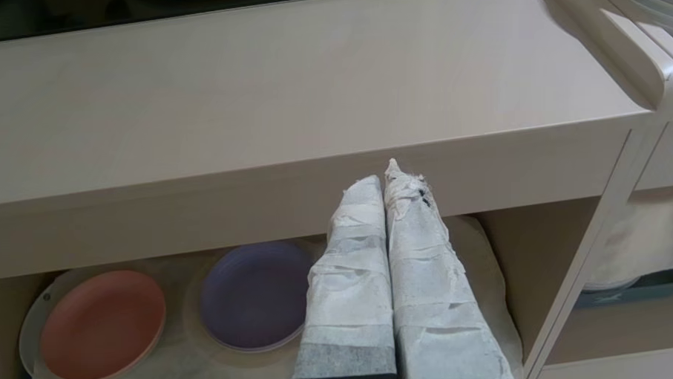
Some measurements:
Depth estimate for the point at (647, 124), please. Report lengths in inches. roughly 14.2 inches
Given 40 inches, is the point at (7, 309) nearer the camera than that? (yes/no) yes
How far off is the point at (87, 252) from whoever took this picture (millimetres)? roughly 395 millimetres
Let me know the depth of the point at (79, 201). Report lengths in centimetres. roughly 35.4 centimetres
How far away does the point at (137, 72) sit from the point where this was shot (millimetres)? roughly 460 millimetres
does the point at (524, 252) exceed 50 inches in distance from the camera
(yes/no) no
